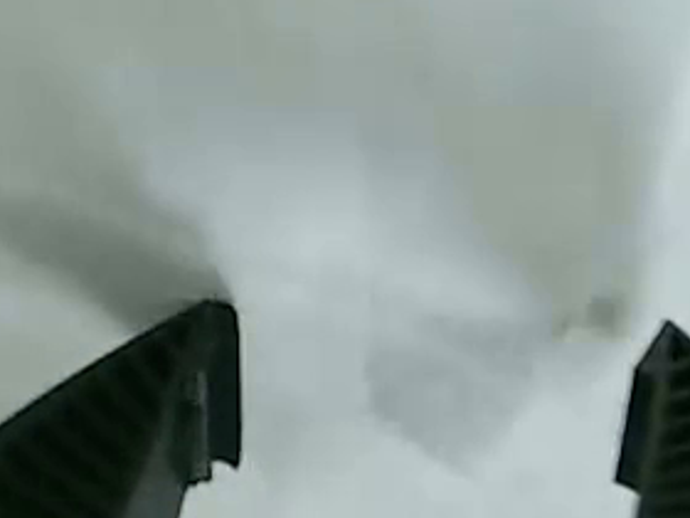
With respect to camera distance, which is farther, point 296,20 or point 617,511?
point 617,511

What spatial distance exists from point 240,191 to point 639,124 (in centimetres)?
4.2

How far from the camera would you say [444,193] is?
121 millimetres

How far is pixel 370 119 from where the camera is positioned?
0.116m

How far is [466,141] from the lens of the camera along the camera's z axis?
11.7 centimetres

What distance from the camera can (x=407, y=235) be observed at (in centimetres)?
12.4

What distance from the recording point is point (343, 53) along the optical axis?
0.111 meters

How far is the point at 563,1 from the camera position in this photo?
108 mm

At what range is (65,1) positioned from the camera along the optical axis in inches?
4.26

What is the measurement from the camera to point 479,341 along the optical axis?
0.132 meters

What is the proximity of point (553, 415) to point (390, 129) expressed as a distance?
0.044 m

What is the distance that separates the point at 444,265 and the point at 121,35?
44mm

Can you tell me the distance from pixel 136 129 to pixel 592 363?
0.059 m

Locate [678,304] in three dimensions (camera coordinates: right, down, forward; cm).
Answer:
(3.7, 0.5, 12.9)

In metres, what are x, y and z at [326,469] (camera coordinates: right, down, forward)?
(-0.002, 0.027, 0.145)

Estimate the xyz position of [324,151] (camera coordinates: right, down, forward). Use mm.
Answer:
(-2, -11, 118)

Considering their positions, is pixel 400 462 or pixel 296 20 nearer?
pixel 296 20

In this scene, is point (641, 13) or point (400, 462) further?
point (400, 462)

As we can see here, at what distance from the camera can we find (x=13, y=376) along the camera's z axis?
13.7cm

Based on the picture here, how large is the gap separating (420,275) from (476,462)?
0.029 metres
